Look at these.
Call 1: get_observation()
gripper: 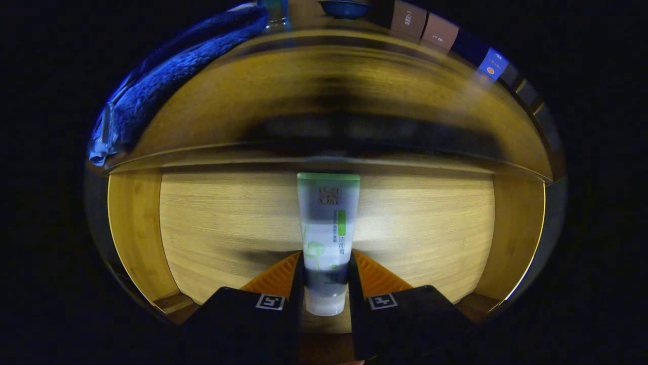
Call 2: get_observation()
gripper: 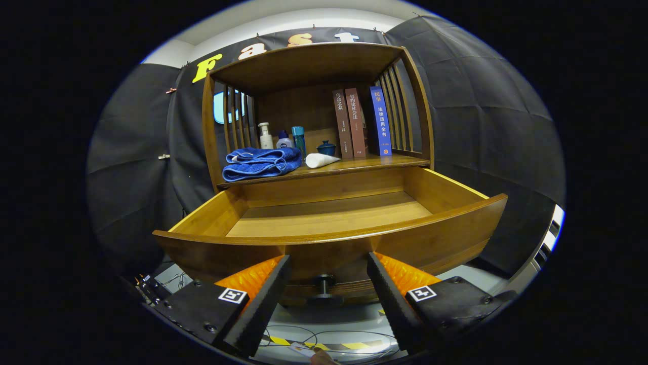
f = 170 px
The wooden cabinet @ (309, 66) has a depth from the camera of 15.0 inches.
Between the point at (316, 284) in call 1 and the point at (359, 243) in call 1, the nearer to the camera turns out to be the point at (316, 284) in call 1.
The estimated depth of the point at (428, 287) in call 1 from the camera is 2.5 inches.
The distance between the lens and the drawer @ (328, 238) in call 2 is 5.3 inches.
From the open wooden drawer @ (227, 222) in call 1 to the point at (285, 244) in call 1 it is 2.7 inches.
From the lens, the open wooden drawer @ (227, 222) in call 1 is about 5.9 inches away.
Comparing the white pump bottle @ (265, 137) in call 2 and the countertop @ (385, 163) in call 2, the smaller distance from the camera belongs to the countertop.
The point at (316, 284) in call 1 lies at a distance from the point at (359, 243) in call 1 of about 2.5 inches.
